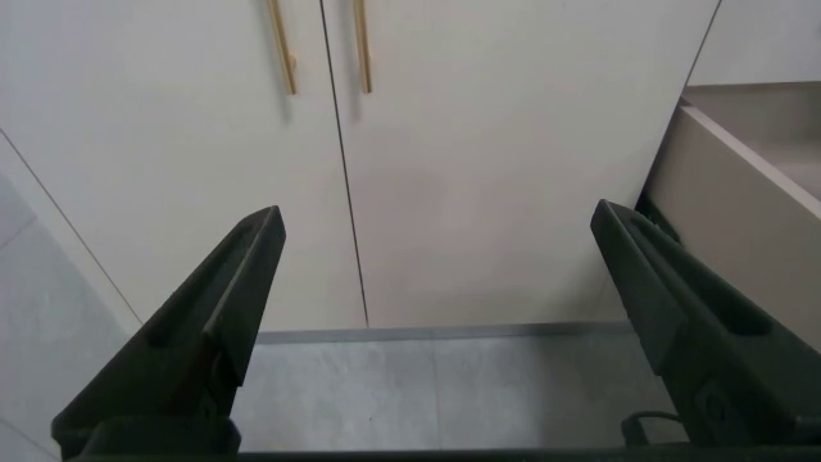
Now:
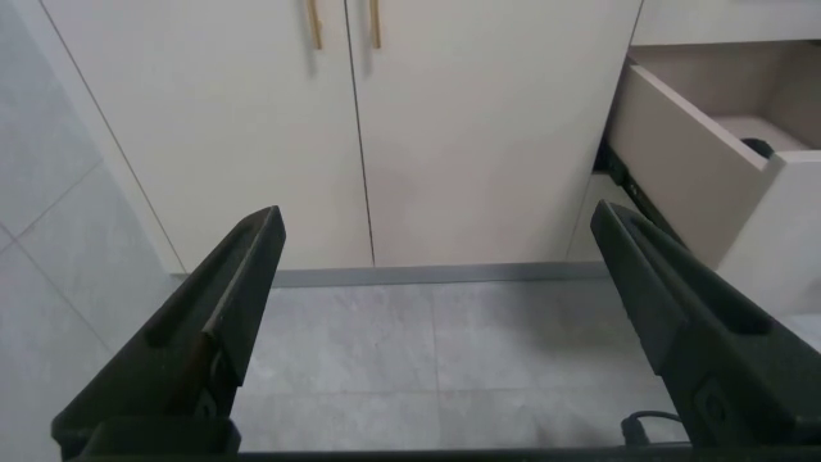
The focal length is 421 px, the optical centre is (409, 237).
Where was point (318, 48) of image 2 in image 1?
[292, 92]
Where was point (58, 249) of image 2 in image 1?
out of view
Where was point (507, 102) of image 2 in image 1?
[529, 150]
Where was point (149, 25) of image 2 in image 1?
[71, 62]
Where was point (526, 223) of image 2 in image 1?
[546, 282]
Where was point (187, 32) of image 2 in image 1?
[123, 71]
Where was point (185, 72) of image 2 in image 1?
[124, 119]
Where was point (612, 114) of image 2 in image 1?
[655, 162]
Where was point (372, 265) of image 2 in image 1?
[365, 325]
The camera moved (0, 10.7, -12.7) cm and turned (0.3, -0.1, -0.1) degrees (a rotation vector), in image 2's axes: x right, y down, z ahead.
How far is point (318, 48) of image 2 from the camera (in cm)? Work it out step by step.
Match in image 1: (292, 92)
Lens distortion: small
With the camera's turn undone = (292, 92) rotated by (-0.3, 0.1, 0.1) degrees = (293, 94)
Shift in y = 94 - 48 = 46 px
Pixels from centre = 94 - 237 = -143 px
Depth = (focal length * move down - pixels from centre * move ahead) / shift = (421 * 10.7 - (-143) * (-12.7)) / 46 = (4504.7 - 1816.1) / 46 = 2688.6 / 46 = 58.4 cm
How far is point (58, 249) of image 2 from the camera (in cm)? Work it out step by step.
Match in image 1: out of view, so can't triangulate
Depth by eye ≈ 59.6 cm
